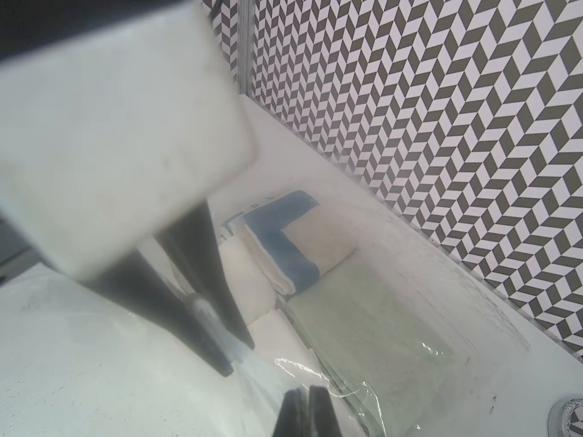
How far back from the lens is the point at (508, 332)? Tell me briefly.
Around 0.521m.
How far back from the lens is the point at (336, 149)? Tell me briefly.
Around 0.696m.
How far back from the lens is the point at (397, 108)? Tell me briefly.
Around 0.558m.
